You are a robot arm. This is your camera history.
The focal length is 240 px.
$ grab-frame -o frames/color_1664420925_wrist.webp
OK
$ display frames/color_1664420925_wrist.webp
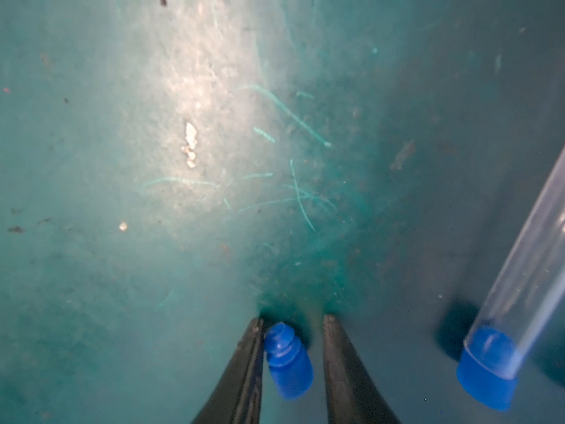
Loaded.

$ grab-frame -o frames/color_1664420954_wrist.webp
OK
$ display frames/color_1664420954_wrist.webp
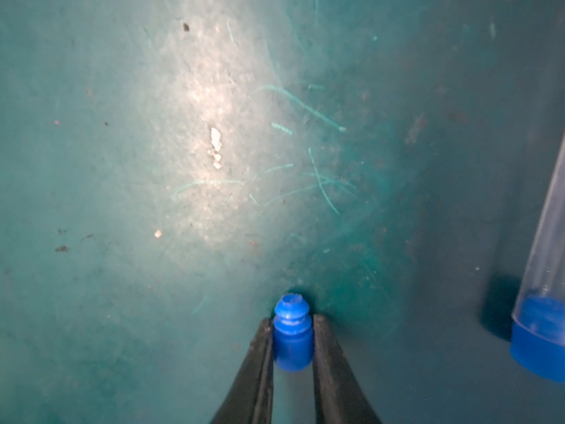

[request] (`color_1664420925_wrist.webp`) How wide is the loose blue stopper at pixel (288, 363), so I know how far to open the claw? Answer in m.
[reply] 0.015
